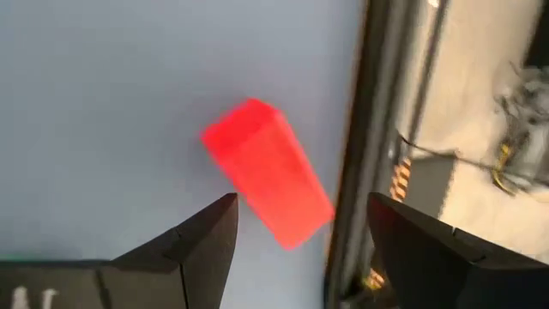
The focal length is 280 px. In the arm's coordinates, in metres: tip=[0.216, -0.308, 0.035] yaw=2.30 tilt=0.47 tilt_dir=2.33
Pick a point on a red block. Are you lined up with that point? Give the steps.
Red block: pixel (268, 172)
Going straight down, the gripper lands at: (297, 199)
Offset right in the picture ≈ -0.013 m
Offset up in the picture ≈ 0.014 m
Picture right, in the arm's axes = (cos(yaw), sin(yaw)) = (cos(2.30), sin(2.30)) = (-0.666, 0.746)
Picture up, in the arm's axes = (-sin(yaw), cos(yaw)) = (-0.746, -0.666)
Move = offset right * picture right + offset up * picture up = -0.013 * (-0.666, 0.746) + 0.014 * (-0.746, -0.666) = (-0.002, -0.019) m
New position = tip + move = (0.216, -0.308) + (-0.002, -0.019) = (0.214, -0.327) m
Length of the move = sqrt((-0.002)^2 + (-0.019)^2) = 0.019 m
Lined up (within 0.02 m)? 0.019 < 0.02, so yes
